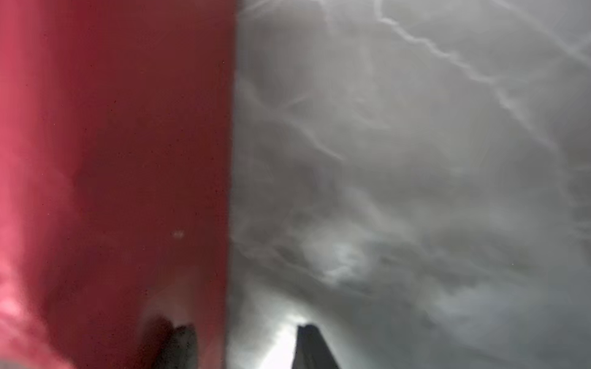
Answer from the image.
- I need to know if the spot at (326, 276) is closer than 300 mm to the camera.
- yes
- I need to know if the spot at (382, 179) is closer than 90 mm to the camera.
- no
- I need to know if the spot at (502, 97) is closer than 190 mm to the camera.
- yes
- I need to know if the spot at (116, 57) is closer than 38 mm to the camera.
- no
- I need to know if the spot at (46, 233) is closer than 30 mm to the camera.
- no
